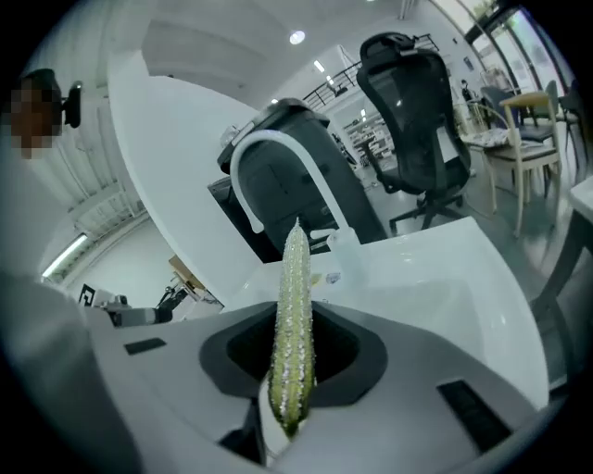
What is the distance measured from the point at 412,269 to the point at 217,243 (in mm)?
636

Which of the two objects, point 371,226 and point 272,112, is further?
point 371,226

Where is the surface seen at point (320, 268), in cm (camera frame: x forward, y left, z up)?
(38.3, -6.4, -10.0)

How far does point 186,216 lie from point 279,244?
1.569ft

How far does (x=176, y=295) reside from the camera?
3.505 feet

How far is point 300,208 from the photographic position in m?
0.631

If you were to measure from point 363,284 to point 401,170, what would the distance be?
662 millimetres

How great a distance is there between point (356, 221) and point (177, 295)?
167.1 cm

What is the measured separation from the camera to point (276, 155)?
547 mm

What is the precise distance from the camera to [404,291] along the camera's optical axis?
8.01 inches

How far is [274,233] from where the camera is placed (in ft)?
2.468

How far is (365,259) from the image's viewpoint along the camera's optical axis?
25.9 cm

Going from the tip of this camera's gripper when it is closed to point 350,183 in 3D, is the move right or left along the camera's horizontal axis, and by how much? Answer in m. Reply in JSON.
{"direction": "right", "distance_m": 0.235}

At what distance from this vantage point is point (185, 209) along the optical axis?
46.2cm

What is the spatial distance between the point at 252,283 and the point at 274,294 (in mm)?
132

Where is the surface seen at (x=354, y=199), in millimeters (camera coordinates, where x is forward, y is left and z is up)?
(569, -247, 147)

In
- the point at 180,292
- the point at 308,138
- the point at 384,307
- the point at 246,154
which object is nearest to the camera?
the point at 384,307

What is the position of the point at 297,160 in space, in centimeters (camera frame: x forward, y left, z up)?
(53.6, -0.3, 30.1)

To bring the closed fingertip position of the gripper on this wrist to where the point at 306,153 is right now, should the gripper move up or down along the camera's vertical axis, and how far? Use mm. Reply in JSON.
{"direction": "up", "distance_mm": 175}

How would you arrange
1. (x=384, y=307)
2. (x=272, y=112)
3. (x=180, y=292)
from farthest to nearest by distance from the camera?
1. (x=180, y=292)
2. (x=272, y=112)
3. (x=384, y=307)

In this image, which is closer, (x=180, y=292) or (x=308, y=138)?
(x=308, y=138)

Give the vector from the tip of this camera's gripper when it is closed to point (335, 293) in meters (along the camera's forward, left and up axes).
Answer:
(0.192, -0.096, -0.086)

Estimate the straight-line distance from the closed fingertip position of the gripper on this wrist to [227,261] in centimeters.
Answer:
53.0

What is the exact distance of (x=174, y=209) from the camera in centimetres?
42.9

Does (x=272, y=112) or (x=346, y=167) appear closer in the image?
(x=272, y=112)

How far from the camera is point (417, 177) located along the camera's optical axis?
1.747 ft

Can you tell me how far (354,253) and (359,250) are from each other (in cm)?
1.1
